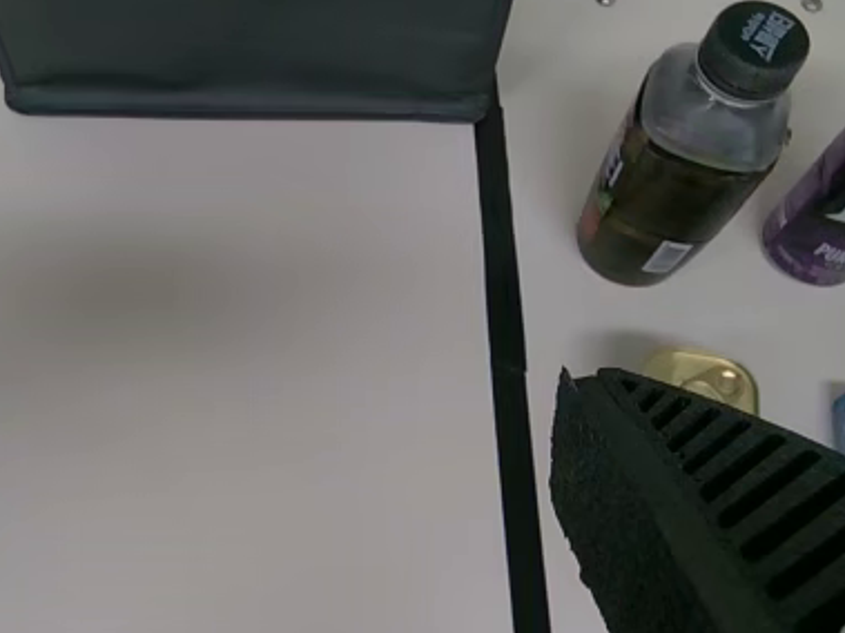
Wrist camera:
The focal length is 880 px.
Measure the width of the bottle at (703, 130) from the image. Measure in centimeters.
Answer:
6.6 cm
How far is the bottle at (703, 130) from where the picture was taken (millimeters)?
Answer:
384 mm
